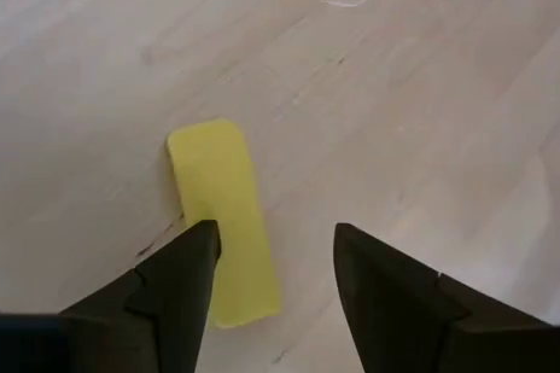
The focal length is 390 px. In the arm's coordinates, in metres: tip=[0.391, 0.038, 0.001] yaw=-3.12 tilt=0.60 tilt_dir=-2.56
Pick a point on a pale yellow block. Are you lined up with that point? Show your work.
Pale yellow block: at (205, 146)
Where the gripper would land if lowered vertically: (260, 235)
Error right in the picture ~ -0.017 m
Error up in the picture ~ 0.025 m
Picture right, in the arm's axes = (cos(yaw), sin(yaw)) = (cos(-3.12), sin(-3.12)) = (-1.000, -0.022)
Picture up, in the arm's axes = (-sin(yaw), cos(yaw)) = (0.022, -1.000)
Move = error right * picture right + error up * picture up = -0.017 * (-1.000, -0.022) + 0.025 * (0.022, -1.000) = (0.018, -0.025) m
New position = tip + move = (0.391, 0.038) + (0.018, -0.025) = (0.409, 0.013) m
Distance to move = sqrt(0.018**2 + (-0.025)**2) = 0.031 m
Lined up (within 0.02 m)? 0.031 >= 0.02, so no
